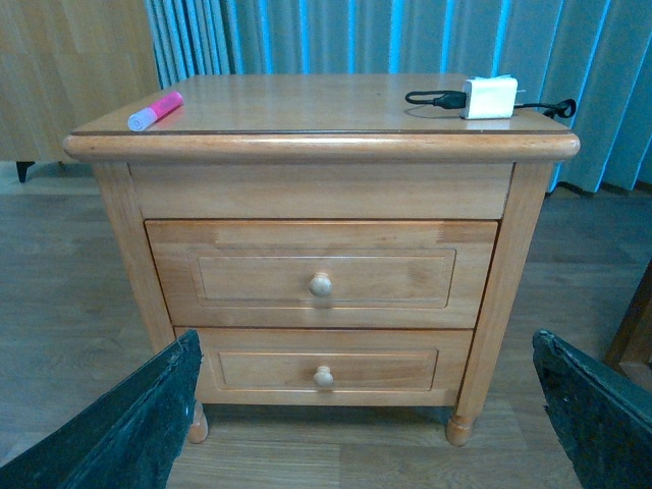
Estimate the real-world distance between the point at (333, 334) and the nightstand at (305, 189).
1) 378mm
2) 726mm
3) 197mm
3
How far away from the viewer does the point at (258, 454) sit?
1) 629mm
2) 143mm
3) 300mm
1
Roughly how far is the point at (258, 454) from the drawer at (254, 276) in the actual scene?
1) 336mm
2) 160mm
1
Farther one, the drawer at (254, 276) or the point at (588, 60)?
1) the drawer at (254, 276)
2) the point at (588, 60)
2
Need to know if the nightstand at (305, 189) is further from the camera than the point at (61, 227).
1) No
2) Yes
1
Relative to the camera, is the point at (2, 388) farther off than the point at (333, 334)?
1) No
2) Yes
2
What's the distance from my viewpoint to the point at (167, 200)?
1) 894mm
2) 193mm
3) 415mm
3
